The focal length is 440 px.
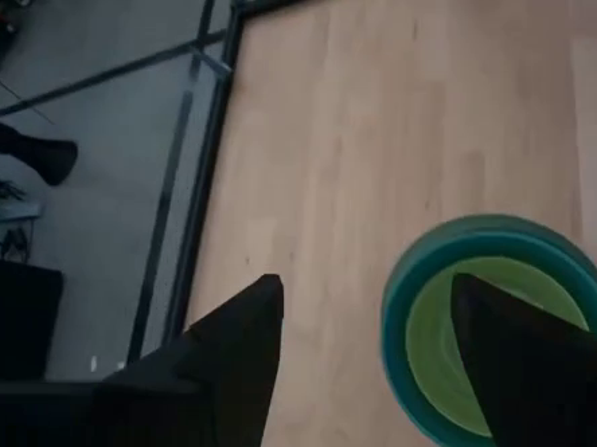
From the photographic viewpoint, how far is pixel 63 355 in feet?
6.146

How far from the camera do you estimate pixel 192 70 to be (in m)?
2.023

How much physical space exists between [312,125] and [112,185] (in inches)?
68.43

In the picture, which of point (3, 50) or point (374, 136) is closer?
point (374, 136)

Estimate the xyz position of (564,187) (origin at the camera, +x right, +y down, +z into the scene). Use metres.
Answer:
(0.252, -0.034, 0.392)

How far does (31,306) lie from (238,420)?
2145mm

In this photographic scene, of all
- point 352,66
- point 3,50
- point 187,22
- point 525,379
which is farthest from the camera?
point 3,50

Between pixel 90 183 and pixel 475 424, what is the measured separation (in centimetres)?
223.0

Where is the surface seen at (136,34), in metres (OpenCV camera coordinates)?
(-0.847, -0.998, 2.340)

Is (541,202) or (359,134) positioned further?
(359,134)

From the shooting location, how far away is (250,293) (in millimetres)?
95

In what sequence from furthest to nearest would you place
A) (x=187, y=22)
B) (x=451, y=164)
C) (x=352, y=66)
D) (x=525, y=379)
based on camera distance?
(x=187, y=22) > (x=352, y=66) > (x=451, y=164) > (x=525, y=379)

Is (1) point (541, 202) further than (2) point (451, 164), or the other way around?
(2) point (451, 164)

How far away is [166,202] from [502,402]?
186.8 cm

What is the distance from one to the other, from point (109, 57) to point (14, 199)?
921mm

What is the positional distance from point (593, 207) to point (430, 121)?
0.634ft

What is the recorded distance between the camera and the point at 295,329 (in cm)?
50.2

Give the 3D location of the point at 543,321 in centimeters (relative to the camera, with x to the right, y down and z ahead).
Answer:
(4.5, 1.8, 7.6)

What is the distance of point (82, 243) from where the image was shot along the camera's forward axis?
81.06 inches

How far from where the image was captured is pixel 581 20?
0.431 m

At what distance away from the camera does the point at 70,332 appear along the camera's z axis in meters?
1.896

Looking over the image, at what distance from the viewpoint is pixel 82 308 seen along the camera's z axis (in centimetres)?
190.7

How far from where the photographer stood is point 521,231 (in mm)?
281
